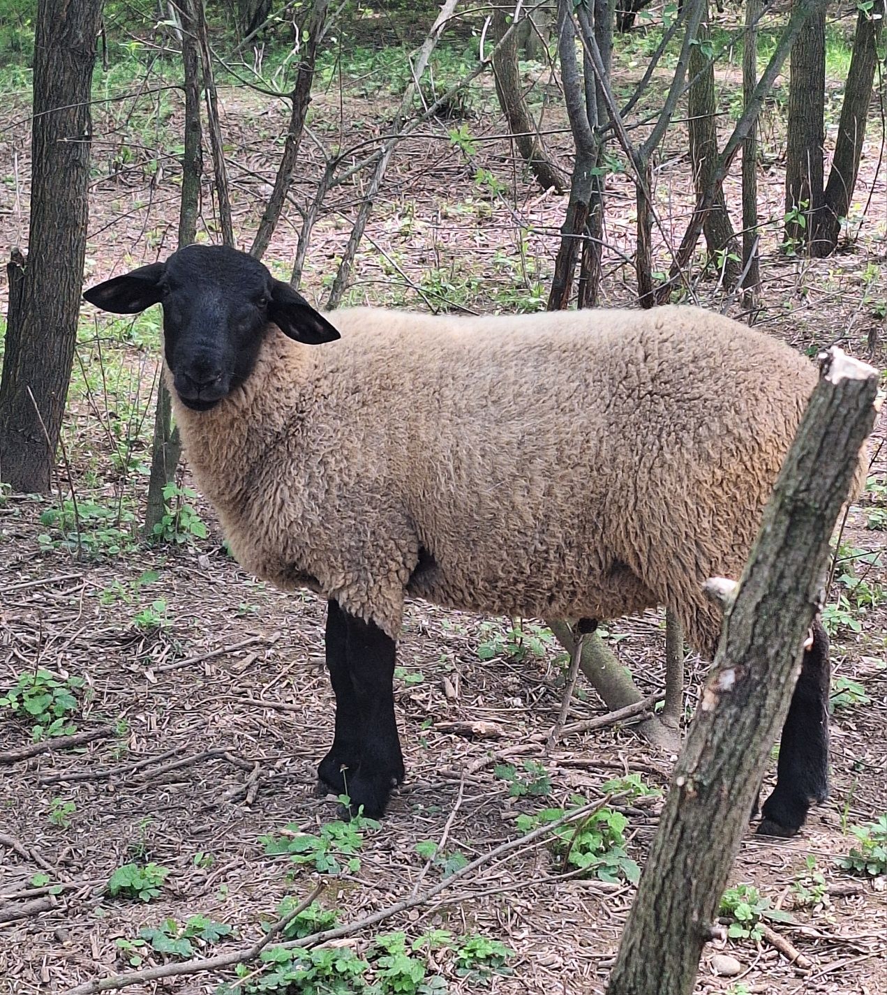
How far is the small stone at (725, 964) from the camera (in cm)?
364.1
